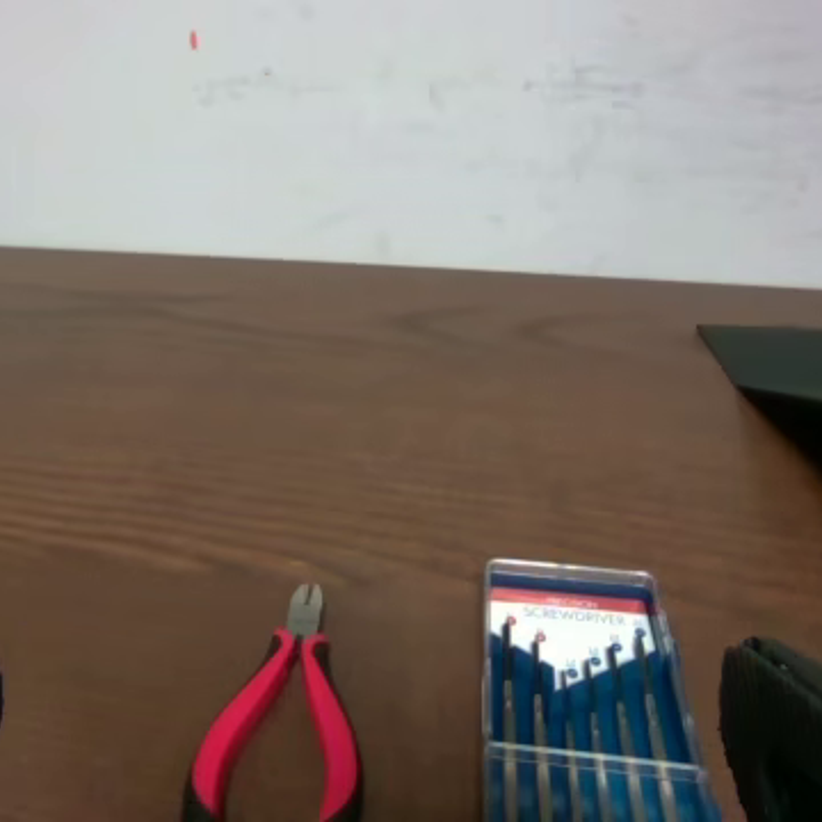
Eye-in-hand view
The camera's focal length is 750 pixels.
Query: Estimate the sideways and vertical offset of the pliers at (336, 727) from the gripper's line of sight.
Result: 1 cm to the left, then 13 cm down
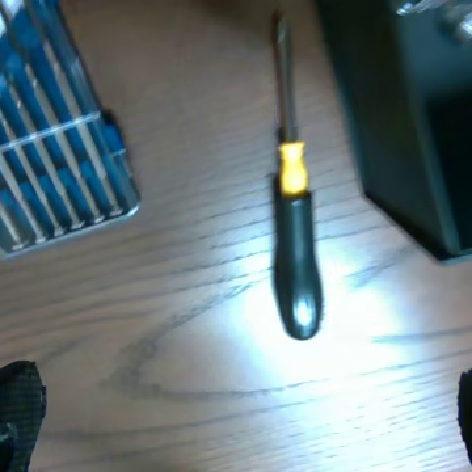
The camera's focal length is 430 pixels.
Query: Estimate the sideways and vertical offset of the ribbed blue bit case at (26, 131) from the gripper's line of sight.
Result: 10 cm to the left, then 3 cm up
